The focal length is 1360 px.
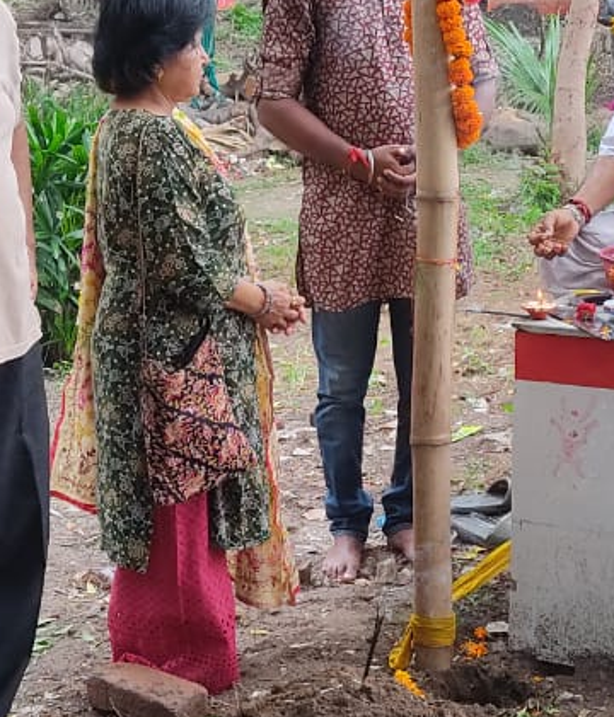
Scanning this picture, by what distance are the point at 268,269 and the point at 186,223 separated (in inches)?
245

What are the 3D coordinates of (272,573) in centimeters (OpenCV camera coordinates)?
(-10, 61, 387)

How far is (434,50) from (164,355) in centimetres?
102

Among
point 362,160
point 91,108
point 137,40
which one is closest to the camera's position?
point 137,40

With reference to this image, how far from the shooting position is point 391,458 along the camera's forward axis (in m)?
5.90

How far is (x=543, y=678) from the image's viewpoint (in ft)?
12.5

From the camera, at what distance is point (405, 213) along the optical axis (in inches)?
171

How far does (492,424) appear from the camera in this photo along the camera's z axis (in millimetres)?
6324

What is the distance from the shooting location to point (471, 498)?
512cm

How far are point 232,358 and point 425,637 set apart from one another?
0.95 meters

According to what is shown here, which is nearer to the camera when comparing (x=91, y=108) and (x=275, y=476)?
(x=275, y=476)

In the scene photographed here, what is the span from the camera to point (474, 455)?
19.3 ft

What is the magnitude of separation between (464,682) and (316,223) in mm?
1539

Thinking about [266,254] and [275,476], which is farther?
[266,254]

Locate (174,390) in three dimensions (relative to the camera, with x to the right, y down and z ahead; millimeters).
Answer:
(-336, 83, 3468)

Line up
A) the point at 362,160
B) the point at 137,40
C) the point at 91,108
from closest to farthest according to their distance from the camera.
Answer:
the point at 137,40 < the point at 362,160 < the point at 91,108

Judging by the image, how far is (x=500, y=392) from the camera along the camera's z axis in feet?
22.3

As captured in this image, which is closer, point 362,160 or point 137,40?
point 137,40

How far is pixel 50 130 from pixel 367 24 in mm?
3807

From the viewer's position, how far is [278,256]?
9901 mm

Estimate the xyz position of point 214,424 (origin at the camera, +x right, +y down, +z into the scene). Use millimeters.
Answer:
(-239, 171, 3498)

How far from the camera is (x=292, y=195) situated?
41.4ft

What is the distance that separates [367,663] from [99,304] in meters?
1.19
